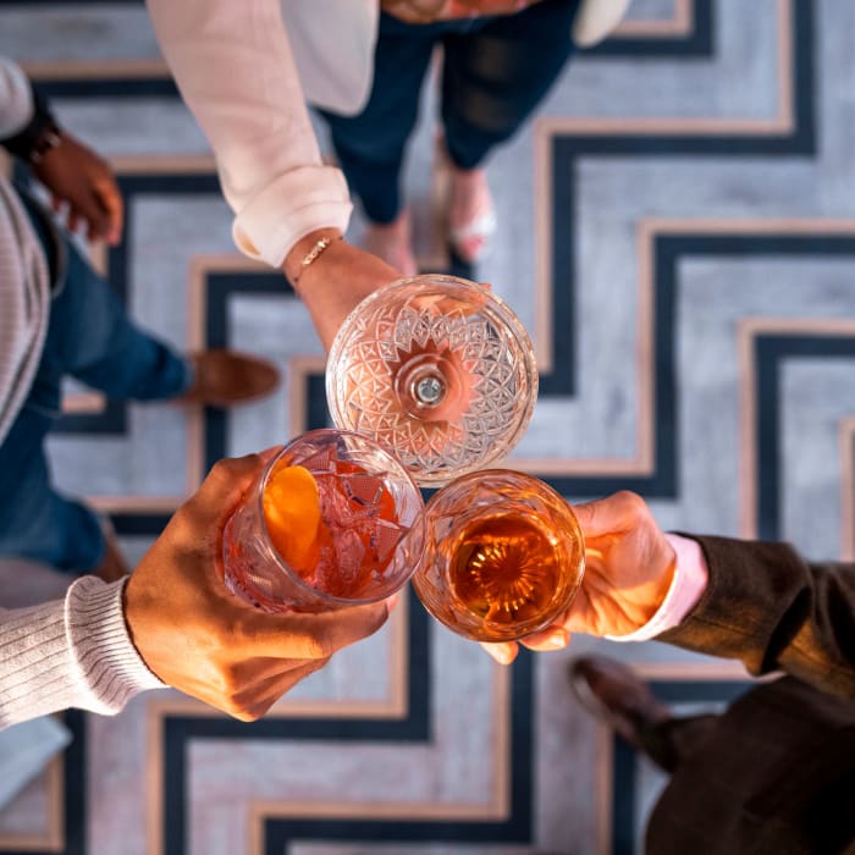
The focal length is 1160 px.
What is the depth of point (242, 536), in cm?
60.0
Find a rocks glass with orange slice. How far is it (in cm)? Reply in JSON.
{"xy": [324, 527], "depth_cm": 60.8}
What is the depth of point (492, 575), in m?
0.659
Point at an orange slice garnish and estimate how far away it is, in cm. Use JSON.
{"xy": [293, 514], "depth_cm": 59.1}
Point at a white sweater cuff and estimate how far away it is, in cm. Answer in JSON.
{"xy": [104, 646], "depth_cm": 63.3}
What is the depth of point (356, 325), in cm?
65.7
